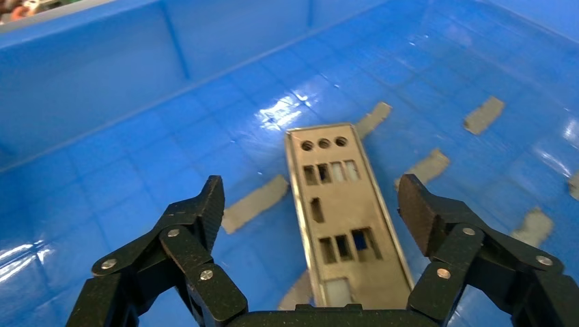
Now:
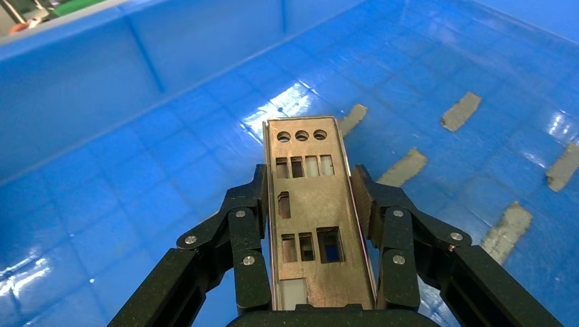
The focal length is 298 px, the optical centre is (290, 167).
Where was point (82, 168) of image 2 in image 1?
[106, 150]
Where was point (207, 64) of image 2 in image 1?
[233, 54]
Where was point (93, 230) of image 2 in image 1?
[118, 212]
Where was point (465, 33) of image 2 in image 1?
[490, 38]
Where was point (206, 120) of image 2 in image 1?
[230, 110]
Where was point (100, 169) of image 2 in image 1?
[124, 152]
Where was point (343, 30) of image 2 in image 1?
[367, 28]
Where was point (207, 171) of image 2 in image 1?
[231, 160]
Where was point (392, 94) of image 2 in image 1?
[415, 94]
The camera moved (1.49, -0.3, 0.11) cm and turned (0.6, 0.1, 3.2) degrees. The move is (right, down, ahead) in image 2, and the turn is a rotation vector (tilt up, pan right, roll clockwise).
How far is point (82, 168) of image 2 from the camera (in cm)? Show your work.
Match in image 1: (106, 150)
Lens distortion: small
Without the rotation = (106, 150) rotated by (-0.6, -0.1, -3.2) degrees = (105, 163)
Disparity in x = 105 - 82 = 23 px
Pixels from centre = 105 - 290 = -185 px
Depth = (focal length * move right - pixels from centre * move ahead) / disparity = (298 * 1.49 - (-185) * 0.11) / 23 = (444.02 - (-20.35)) / 23 = 464.37 / 23 = 20.2 cm
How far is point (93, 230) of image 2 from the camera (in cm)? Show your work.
Match in image 1: (118, 212)
Lens distortion: small
Without the rotation = (118, 212) rotated by (-0.6, -0.1, -3.2) degrees = (120, 225)
Disparity in x = 120 - 93 = 27 px
Pixels from centre = 120 - 290 = -170 px
Depth = (focal length * move right - pixels from centre * move ahead) / disparity = (298 * 1.49 - (-170) * 0.11) / 27 = (444.02 - (-18.7)) / 27 = 462.72 / 27 = 17.1 cm
